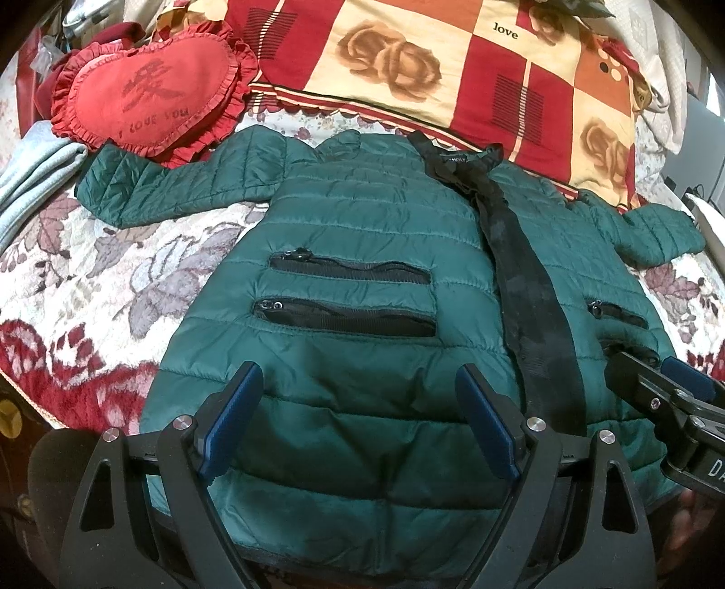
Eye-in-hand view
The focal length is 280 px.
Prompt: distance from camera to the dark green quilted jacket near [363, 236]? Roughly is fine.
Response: I'd say 0.22 m.

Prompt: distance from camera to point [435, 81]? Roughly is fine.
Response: I'd say 0.39 m.

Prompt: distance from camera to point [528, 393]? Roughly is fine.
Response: I'd say 0.13 m.

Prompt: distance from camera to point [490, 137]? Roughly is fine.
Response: I'd say 0.42 m.

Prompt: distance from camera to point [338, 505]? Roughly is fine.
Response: I'd say 0.10 m.

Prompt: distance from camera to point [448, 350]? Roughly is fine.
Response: I'd say 0.14 m.

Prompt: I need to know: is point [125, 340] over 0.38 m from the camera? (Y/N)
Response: N

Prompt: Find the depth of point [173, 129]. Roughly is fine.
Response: The camera is 0.35 m from point [173, 129].

